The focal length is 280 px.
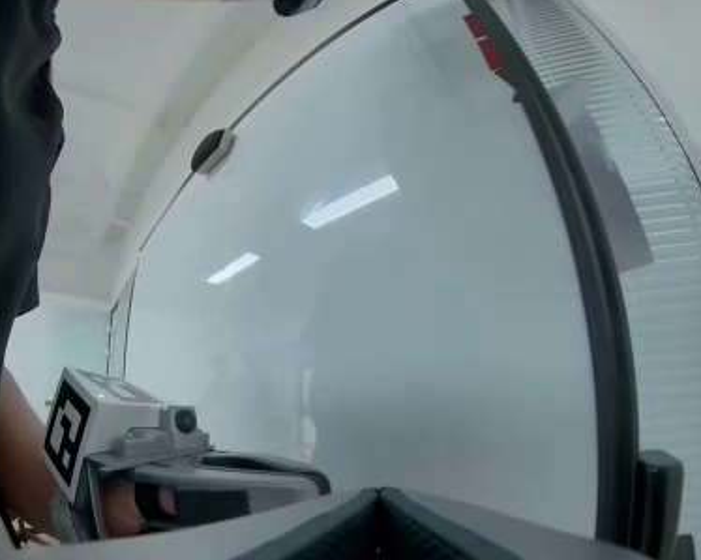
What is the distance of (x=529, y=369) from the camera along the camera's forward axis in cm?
13.3

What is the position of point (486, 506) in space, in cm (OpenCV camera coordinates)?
(7.9, 12.8, 11.8)

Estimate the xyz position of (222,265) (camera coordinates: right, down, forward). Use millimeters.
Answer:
(-193, -28, 421)

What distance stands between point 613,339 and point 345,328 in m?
0.183

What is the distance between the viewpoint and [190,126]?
2.351 meters

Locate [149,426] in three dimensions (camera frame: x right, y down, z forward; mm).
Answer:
(-124, 80, 136)

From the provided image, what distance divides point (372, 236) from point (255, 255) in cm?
18.1

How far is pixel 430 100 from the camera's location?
247 millimetres

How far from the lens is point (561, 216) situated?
0.147 m

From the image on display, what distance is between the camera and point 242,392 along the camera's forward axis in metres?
0.303

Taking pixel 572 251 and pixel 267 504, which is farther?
pixel 572 251

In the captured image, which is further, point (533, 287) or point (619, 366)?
point (533, 287)

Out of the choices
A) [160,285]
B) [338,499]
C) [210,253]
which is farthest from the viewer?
[160,285]

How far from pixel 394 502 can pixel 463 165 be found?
21.7 centimetres

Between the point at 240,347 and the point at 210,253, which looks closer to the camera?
the point at 240,347

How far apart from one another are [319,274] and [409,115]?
0.171 m

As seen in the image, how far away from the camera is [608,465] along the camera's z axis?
0.087 m

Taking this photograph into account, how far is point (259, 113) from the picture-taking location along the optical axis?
51.8cm

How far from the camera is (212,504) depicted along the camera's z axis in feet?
0.329

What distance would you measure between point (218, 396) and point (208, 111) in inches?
96.22

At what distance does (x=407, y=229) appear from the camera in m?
0.217

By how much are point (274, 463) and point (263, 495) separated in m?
0.031

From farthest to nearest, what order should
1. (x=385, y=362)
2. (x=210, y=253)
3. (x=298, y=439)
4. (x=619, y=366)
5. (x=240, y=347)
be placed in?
1. (x=210, y=253)
2. (x=240, y=347)
3. (x=298, y=439)
4. (x=385, y=362)
5. (x=619, y=366)
